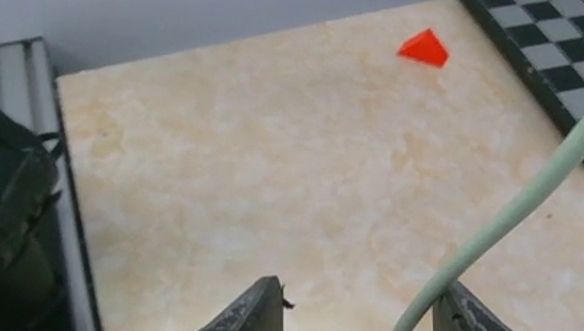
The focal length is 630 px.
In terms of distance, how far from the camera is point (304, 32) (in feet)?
2.149

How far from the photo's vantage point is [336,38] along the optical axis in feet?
2.116

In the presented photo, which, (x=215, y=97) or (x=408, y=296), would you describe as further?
(x=215, y=97)

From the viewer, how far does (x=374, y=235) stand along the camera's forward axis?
46.7 cm

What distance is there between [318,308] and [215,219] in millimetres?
112

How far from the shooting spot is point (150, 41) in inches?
27.05

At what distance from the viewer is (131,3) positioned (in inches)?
25.84

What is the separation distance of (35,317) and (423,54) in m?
0.409

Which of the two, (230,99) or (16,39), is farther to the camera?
(16,39)

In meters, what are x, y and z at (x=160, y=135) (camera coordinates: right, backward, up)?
(-0.109, -0.555, 0.024)

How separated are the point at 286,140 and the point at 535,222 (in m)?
0.216

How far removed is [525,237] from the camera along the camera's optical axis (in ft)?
1.499

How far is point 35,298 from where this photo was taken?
405mm

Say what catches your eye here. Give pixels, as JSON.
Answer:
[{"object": "pale-green cable", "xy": [573, 156]}]

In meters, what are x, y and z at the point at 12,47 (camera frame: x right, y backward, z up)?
(-0.264, -0.648, 0.112)

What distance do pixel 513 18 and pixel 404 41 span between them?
0.375ft

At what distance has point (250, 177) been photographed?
516 millimetres
